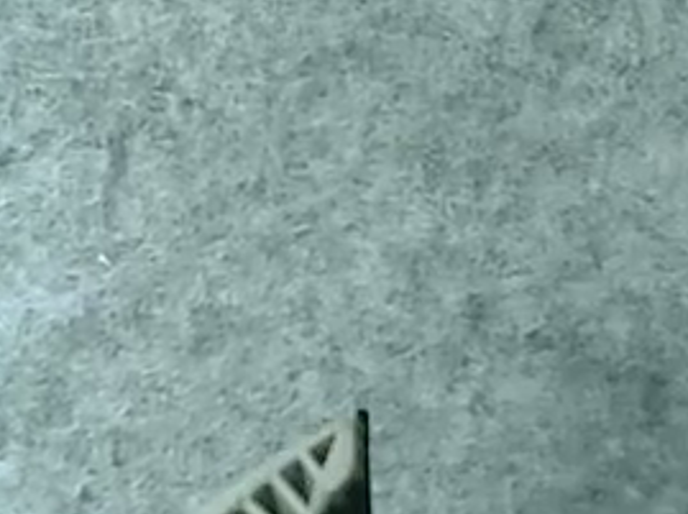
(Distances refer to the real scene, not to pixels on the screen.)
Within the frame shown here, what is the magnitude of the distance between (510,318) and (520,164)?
0.99 inches

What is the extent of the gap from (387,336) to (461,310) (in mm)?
13

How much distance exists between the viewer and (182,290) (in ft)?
0.638

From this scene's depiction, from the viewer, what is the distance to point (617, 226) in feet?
0.581

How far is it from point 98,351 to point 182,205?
0.028m

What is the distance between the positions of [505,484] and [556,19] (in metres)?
0.076

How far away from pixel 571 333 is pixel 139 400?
0.231 feet

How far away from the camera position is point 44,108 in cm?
21.0

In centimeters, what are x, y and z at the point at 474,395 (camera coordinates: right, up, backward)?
(2.0, -2.1, -17.7)

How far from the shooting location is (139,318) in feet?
0.640

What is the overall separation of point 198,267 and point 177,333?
11mm

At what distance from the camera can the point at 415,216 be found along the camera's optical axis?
187 mm

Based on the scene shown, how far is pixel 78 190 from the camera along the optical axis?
0.204 meters

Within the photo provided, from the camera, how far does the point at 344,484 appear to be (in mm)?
109

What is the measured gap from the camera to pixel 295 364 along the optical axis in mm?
186

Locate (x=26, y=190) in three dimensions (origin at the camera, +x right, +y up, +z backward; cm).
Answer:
(-5.3, 1.1, -20.7)

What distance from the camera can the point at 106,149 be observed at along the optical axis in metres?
0.205

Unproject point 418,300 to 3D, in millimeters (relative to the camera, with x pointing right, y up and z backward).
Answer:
(12, -7, -183)
